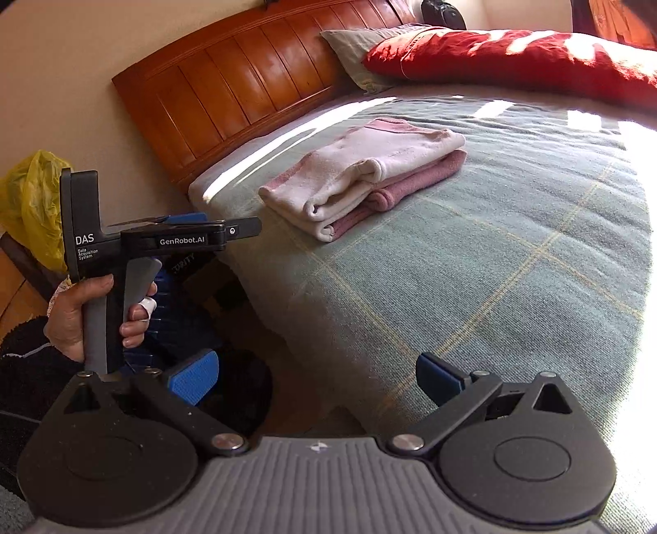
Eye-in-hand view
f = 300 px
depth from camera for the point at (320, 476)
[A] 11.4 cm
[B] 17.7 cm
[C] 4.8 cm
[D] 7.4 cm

C

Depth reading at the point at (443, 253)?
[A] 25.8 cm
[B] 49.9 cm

A

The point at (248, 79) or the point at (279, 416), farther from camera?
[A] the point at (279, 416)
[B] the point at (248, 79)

B

